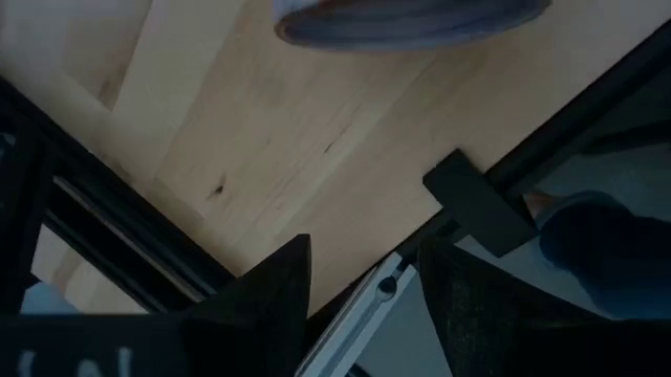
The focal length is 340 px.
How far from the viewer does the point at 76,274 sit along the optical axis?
0.316 metres

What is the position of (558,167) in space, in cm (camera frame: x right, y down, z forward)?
(10.8, -1.2, 16.5)

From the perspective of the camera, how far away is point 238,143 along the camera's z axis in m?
0.210

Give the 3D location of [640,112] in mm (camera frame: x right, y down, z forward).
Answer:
(131, -35, 146)

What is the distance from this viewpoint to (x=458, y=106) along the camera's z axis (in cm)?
16.5

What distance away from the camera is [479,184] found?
0.169 m

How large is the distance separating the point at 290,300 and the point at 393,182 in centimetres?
12.4

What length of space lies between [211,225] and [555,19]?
0.231 metres

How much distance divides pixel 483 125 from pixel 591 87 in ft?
0.150

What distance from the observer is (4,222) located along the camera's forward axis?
18.6 cm

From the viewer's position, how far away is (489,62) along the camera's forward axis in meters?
0.154

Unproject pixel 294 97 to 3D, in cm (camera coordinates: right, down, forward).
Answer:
(-2.4, -5.2, 18.8)

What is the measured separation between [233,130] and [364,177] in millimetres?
85

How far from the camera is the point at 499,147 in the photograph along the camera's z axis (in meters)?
0.167

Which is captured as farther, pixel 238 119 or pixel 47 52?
pixel 47 52

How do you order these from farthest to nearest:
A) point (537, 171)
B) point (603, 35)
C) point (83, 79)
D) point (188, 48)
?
point (83, 79), point (188, 48), point (537, 171), point (603, 35)

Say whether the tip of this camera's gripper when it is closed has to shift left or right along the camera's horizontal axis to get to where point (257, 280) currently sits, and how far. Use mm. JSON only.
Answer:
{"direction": "left", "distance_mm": 27}

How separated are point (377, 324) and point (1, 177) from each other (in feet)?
0.785

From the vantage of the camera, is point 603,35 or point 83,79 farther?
point 83,79

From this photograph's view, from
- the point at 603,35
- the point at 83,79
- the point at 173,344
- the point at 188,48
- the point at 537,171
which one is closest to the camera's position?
the point at 173,344

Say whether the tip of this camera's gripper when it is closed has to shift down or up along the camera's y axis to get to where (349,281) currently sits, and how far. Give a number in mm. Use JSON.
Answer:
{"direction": "down", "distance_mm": 41}

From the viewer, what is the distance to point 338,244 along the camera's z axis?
218mm

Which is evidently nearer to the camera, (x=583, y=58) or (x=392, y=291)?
(x=583, y=58)

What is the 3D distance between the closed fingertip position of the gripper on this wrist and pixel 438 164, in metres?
0.087

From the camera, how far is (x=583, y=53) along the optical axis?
14.3cm

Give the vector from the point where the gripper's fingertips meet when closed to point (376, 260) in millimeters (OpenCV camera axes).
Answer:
(14, 24, 105)

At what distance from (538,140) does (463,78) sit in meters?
0.047
